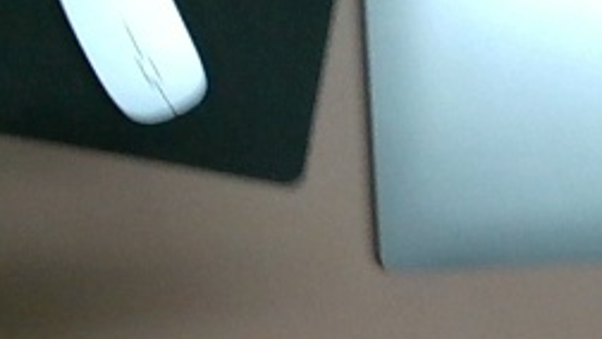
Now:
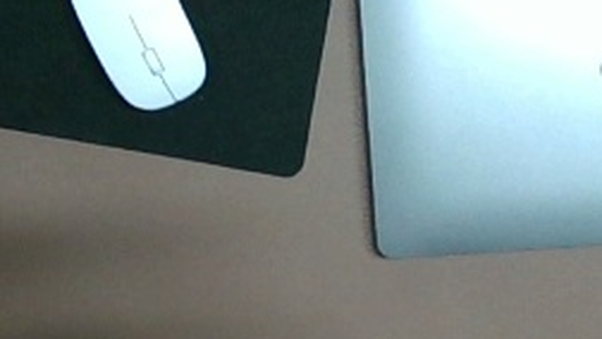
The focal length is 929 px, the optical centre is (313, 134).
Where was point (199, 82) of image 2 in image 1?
[199, 94]
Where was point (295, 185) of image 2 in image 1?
[295, 195]
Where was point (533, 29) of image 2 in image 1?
[546, 39]
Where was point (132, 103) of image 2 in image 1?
[128, 114]
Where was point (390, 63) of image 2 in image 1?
[396, 72]
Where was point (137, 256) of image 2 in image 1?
[133, 265]
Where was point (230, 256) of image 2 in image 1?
[228, 266]
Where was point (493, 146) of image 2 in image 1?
[501, 159]
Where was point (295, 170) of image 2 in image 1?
[295, 180]
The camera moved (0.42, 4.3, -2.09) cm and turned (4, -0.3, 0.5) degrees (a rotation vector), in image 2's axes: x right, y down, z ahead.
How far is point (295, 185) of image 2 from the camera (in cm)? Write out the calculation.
Match in image 1: (295, 195)
Lens distortion: small
Corrected for the turn = (295, 195) rotated by (-4, 0.3, -0.5) degrees = (301, 261)
Shift in y = 261 - 185 = 76 px
Pixels from centre = 261 - 134 = 127 px
Depth = (focal length · move down - pixels from centre · move ahead) / shift = (929 · 4.3 - 127 · (-2.09)) / 76 = (3994.7 - (-265.43)) / 76 = 4260.13 / 76 = 56.1 cm
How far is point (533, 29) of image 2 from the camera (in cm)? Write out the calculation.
Match in image 1: (546, 39)
Lens distortion: small
Corrected for the turn = (546, 39) rotated by (-4, 0.3, -0.5) degrees = (550, 102)
Shift in y = 102 - 29 = 73 px
Pixels from centre = 102 - 134 = -32 px
Depth = (focal length · move down - pixels from centre · move ahead) / shift = (929 · 4.3 - (-32) · (-2.09)) / 73 = (3994.7 - 66.88) / 73 = 3927.82 / 73 = 53.8 cm
